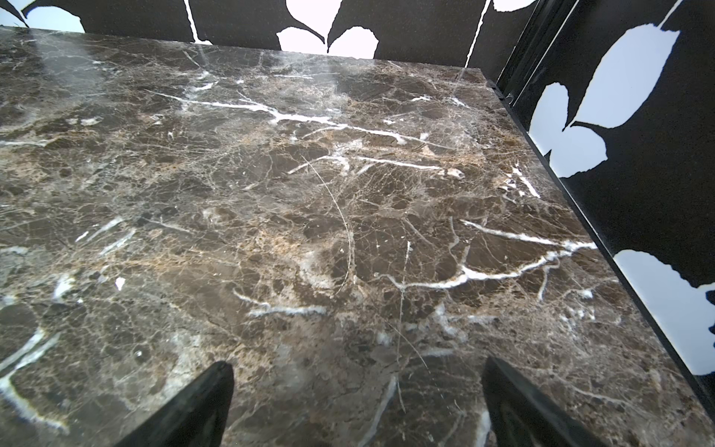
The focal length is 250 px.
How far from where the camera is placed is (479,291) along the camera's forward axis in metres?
0.18

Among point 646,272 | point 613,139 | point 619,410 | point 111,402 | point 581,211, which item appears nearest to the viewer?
point 111,402

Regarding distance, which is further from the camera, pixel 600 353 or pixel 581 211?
pixel 581 211

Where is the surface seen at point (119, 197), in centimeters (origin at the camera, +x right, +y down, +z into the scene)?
(-17.9, -2.3, 19.2)

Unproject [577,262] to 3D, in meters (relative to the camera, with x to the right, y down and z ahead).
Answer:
(0.183, 0.025, 0.205)

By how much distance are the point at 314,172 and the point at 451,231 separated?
0.13 m

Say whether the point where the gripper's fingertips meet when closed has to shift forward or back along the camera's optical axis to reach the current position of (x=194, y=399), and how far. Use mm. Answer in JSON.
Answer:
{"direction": "back", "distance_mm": 22}

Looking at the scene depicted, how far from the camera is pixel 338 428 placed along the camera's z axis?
0.13 meters

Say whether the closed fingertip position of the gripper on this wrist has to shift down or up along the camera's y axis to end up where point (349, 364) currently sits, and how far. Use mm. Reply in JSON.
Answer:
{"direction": "down", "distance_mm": 23}

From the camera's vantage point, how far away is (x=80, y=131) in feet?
0.74

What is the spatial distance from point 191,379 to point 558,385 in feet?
0.70

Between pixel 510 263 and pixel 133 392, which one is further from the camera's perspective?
pixel 510 263

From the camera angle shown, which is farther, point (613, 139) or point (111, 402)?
point (613, 139)

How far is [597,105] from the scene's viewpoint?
0.947 ft

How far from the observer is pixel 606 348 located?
168 millimetres

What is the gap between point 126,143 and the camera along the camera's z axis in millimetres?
223

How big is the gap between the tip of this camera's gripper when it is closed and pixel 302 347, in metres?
0.06

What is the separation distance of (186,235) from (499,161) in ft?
0.97

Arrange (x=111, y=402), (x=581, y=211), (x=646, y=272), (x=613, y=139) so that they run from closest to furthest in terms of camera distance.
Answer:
(x=111, y=402), (x=646, y=272), (x=613, y=139), (x=581, y=211)

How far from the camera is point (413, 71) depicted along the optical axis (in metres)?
0.35

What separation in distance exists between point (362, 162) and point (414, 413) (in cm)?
18.8

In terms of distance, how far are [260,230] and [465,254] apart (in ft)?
0.52

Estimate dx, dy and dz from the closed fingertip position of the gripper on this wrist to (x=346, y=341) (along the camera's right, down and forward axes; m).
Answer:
(-0.005, 0.013, 0.059)

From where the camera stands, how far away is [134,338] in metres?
0.14

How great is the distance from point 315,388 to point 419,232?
5.01 inches

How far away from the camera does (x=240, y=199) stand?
20.2 centimetres

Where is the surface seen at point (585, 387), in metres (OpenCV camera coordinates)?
(0.142, 0.090, 0.153)
